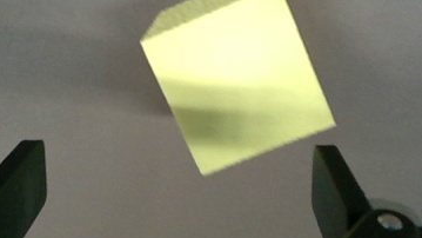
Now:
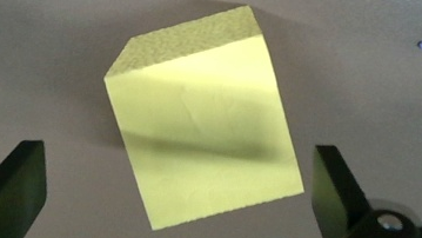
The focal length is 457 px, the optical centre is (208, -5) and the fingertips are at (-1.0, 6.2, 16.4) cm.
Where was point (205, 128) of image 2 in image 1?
[236, 78]
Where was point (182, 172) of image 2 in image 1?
[222, 119]
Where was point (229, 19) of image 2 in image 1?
out of view
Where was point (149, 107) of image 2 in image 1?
[184, 63]
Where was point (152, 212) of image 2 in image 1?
[200, 160]
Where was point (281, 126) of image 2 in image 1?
[306, 67]
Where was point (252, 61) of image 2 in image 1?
[271, 11]
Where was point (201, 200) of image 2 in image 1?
[243, 144]
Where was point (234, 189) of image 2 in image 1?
[271, 129]
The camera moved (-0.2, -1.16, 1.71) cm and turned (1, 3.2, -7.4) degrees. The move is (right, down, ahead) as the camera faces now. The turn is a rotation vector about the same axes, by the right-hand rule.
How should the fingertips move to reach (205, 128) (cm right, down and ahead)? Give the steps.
Match in image 1: (236, 78)
Lens distortion: small
Corrected for the turn = (236, 78) rotated by (-1, -3.2, 7.4) degrees = (199, 87)
Parallax in y = 87 - 128 = -41 px
Pixels from centre = 87 - (-5) = 92 px
Depth = (focal length * move down - pixels from centre * move ahead) / parallax = (457 * (-1.16) - 92 * 1.71) / (-41) = (-530.12 - 157.32) / (-41) = -687.44 / (-41) = 16.8 cm
Right of the camera = (x - centre x) * depth / focal length = (205 - 208) * 16.8 / 457 = -0.1 cm
Down from the camera = (y - centre y) * depth / focal length = (128 - (-5)) * 16.8 / 457 = 4.9 cm
From the fingertips = (right, down, depth) - fingertips = (-0.1, 4.9, 16.8) - (-1.0, 6.2, 16.4) = (0.9, -1.3, 0.4) cm
Would the fingertips close on that exact spot? maybe
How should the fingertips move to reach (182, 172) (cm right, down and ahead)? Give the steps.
Match in image 1: (222, 119)
Lens distortion: small
Corrected for the turn = (222, 119) rotated by (-1, -3.2, 7.4) degrees = (180, 127)
Parallax in y = 127 - 172 = -45 px
Pixels from centre = 127 - (-5) = 132 px
Depth = (focal length * move down - pixels from centre * move ahead) / parallax = (457 * (-1.16) - 132 * 1.71) / (-45) = (-530.12 - 225.72) / (-45) = -755.84 / (-45) = 16.8 cm
Right of the camera = (x - centre x) * depth / focal length = (182 - 208) * 16.8 / 457 = -1.0 cm
Down from the camera = (y - centre y) * depth / focal length = (172 - (-5)) * 16.8 / 457 = 6.5 cm
From the fingertips = (right, down, depth) - fingertips = (-1.0, 6.5, 16.8) - (-1.0, 6.2, 16.4) = (0.0, 0.3, 0.4) cm
Would the fingertips close on that exact spot? yes
